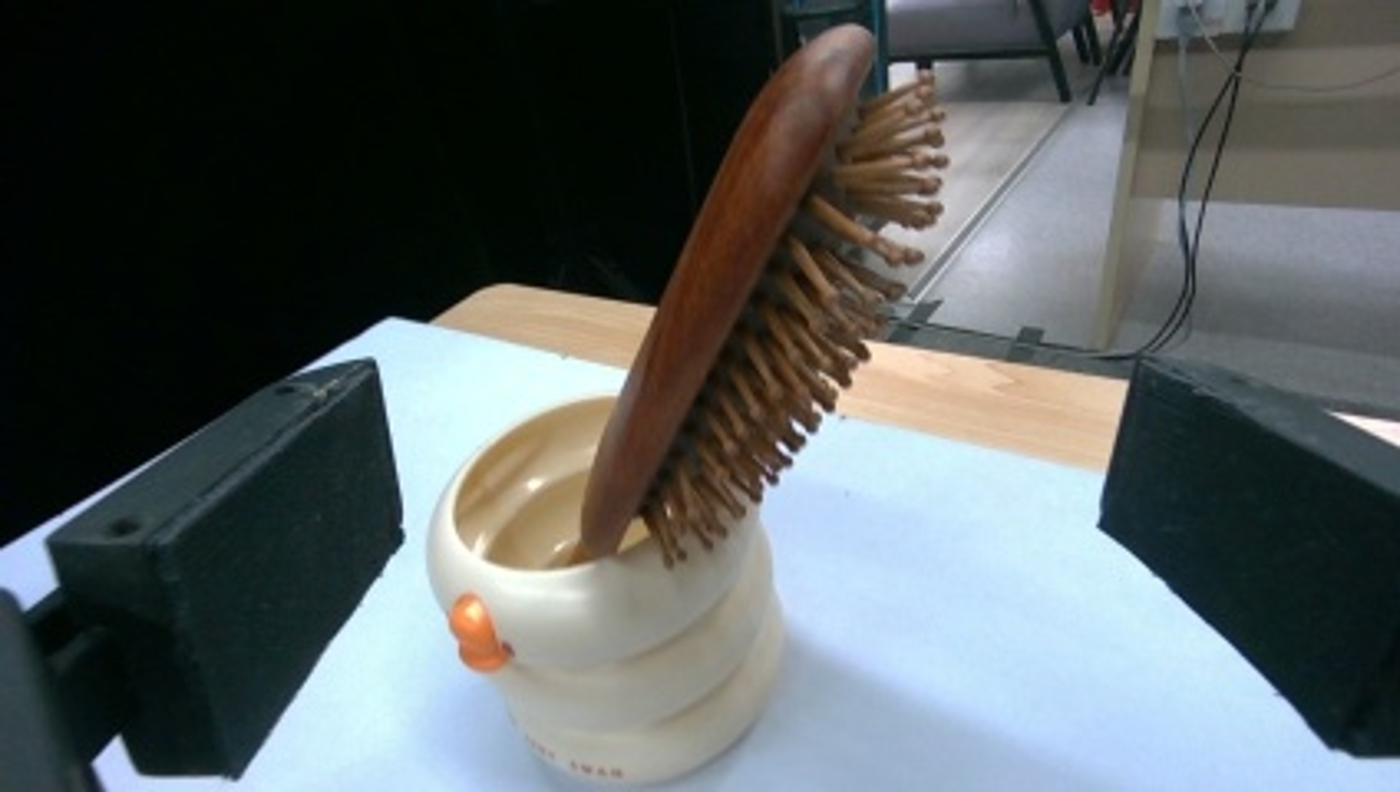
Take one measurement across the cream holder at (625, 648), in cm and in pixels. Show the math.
Actual size ≈ 12.6 cm
Opposite edges: (495, 441), (734, 740)
Size in pixels = √((734 - 495)² + (740 - 441)²) = 383 px
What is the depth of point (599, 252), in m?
1.568
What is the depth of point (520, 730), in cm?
24.0
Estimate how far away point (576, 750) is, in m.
0.227
